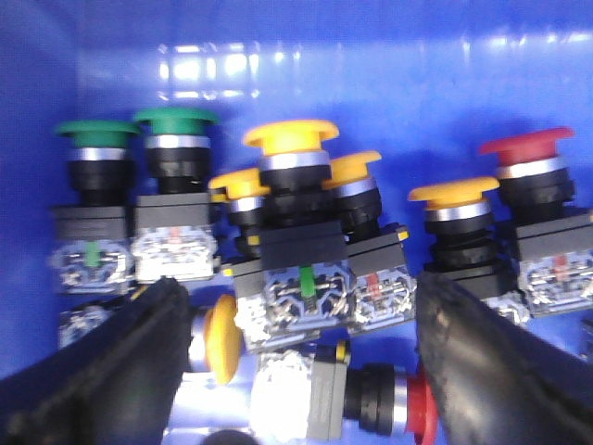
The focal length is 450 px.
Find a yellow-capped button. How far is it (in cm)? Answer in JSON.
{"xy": [287, 136], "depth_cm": 16.9}
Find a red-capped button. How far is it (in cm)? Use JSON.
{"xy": [536, 146], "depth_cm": 18.9}
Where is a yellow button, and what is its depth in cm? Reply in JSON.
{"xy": [348, 169], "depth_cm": 19.3}
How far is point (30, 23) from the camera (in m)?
0.196
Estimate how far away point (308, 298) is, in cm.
16.7
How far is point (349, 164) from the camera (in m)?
0.191
